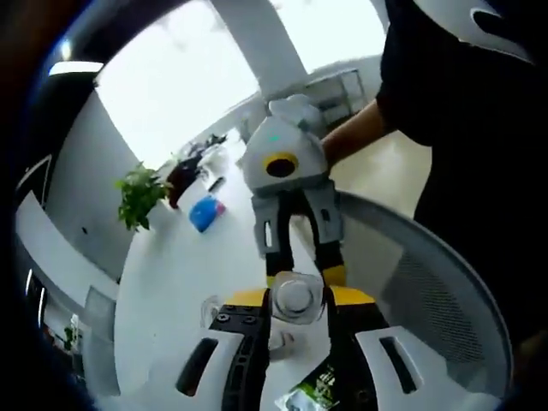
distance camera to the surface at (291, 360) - 243 mm.
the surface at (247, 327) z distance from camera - 65 mm.
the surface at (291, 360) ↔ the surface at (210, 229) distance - 497 mm.
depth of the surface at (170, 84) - 1355 mm.
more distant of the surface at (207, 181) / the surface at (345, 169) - The surface at (345, 169).
